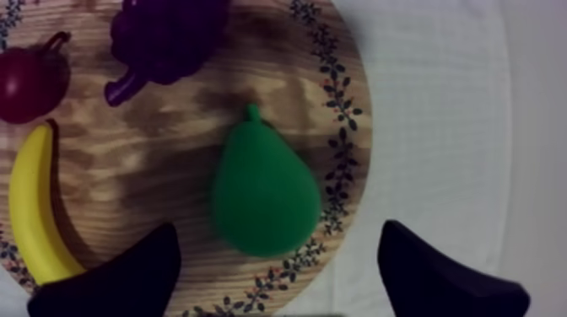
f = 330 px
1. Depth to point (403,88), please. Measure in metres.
Approximately 0.25 metres.
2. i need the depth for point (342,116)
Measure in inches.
Somewhere near 9 inches.
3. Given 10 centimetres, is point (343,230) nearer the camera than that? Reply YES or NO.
NO
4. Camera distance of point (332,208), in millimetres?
229 millimetres, roughly.
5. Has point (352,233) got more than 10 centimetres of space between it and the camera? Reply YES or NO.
YES
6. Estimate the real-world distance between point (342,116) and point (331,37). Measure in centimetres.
~6 centimetres
